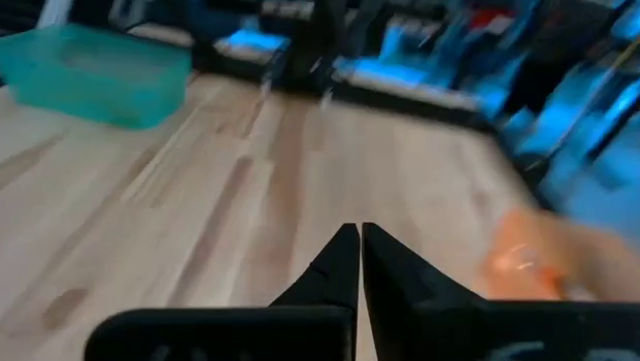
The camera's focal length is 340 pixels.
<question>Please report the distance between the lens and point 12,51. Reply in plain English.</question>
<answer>It's about 0.378 metres away.</answer>
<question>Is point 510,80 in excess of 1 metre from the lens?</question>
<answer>yep</answer>
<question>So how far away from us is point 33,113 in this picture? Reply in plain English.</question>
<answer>Maybe 0.403 metres.</answer>
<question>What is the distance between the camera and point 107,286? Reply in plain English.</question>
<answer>Its depth is about 0.256 metres.</answer>
